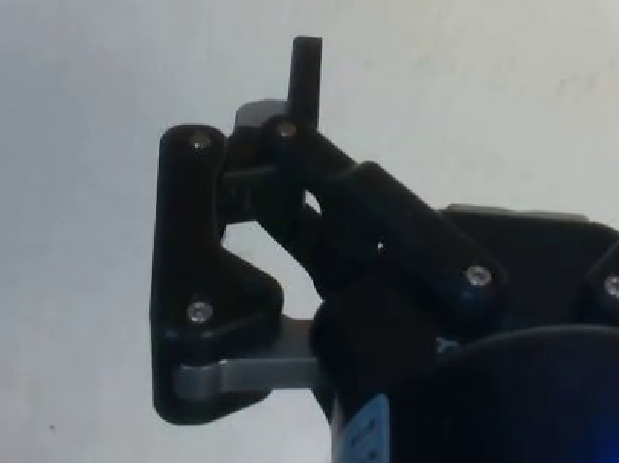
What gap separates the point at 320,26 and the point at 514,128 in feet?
0.435

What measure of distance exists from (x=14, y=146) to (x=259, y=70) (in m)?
0.155

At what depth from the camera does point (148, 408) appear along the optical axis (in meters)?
0.692

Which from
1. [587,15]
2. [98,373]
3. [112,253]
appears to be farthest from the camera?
[98,373]

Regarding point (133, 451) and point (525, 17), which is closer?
point (525, 17)

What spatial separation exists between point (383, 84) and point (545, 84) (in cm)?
9.3

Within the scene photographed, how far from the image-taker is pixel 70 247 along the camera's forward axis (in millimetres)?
602

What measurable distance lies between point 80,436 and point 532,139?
0.403m

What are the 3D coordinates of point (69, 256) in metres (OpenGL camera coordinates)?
(-0.155, -0.016, -0.607)

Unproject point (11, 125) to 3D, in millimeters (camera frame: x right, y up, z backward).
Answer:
(-173, 62, -548)

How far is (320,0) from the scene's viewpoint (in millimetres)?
498

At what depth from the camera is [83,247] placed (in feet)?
1.974

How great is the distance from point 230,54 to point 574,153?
0.703ft

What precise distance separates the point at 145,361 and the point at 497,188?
0.277m

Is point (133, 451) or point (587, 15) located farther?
point (133, 451)

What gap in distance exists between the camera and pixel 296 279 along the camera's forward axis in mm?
619

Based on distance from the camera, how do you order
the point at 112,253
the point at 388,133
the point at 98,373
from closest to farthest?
the point at 388,133, the point at 112,253, the point at 98,373

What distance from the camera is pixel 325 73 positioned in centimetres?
52.5

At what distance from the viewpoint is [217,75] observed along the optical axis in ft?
1.727

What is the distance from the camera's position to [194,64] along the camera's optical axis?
523mm

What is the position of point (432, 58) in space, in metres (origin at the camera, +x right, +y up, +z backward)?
(0.069, 0.098, -0.519)

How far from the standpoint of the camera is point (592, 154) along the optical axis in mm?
558

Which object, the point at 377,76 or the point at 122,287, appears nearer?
the point at 377,76
